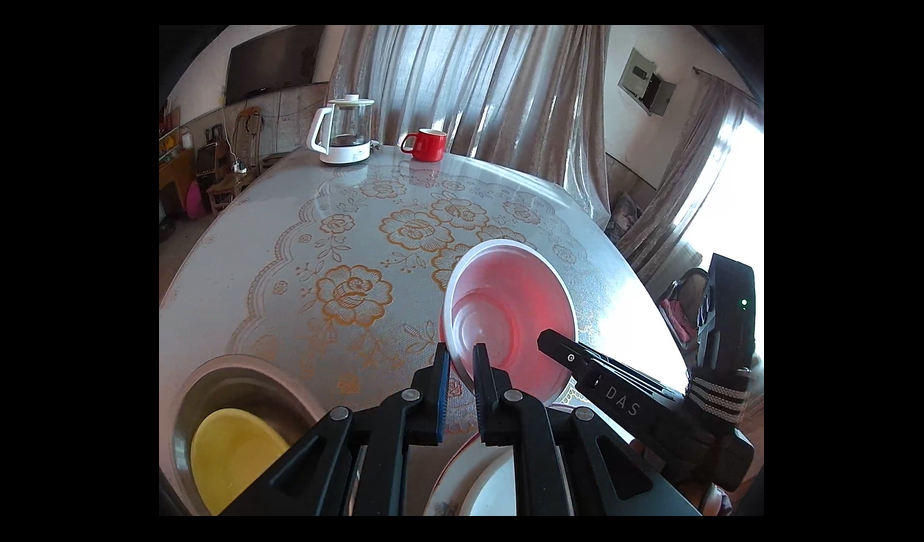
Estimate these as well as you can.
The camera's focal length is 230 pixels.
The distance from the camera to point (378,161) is fifty-one centimetres.
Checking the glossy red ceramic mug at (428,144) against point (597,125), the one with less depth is the glossy red ceramic mug at (428,144).
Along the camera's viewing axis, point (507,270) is seventeen centimetres out.
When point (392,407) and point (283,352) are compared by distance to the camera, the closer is point (392,407).
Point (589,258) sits forty-five centimetres from the camera.
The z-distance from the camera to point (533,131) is one hundred thirty-seven centimetres.
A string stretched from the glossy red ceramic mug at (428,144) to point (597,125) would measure one hundred sixty-four centimetres.
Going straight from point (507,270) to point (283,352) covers twenty-two centimetres.
